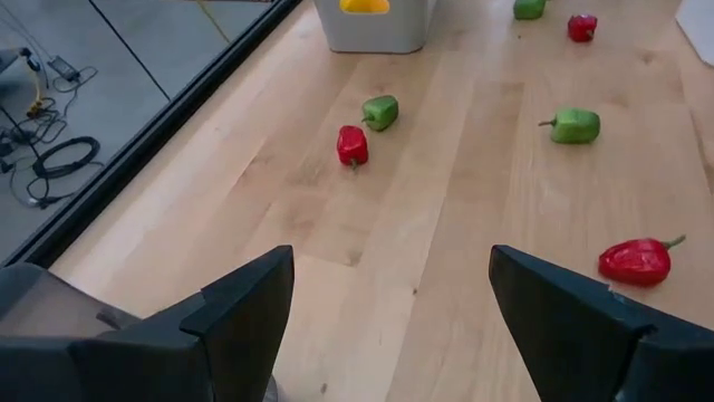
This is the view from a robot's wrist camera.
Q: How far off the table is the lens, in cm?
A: About 23.7 centimetres.
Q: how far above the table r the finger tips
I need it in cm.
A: About 13.9 centimetres.
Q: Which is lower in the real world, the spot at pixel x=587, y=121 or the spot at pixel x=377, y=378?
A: The spot at pixel x=377, y=378.
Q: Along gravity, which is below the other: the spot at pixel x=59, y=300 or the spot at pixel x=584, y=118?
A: The spot at pixel x=584, y=118.
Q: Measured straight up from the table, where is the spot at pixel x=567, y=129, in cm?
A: About 1.7 centimetres.
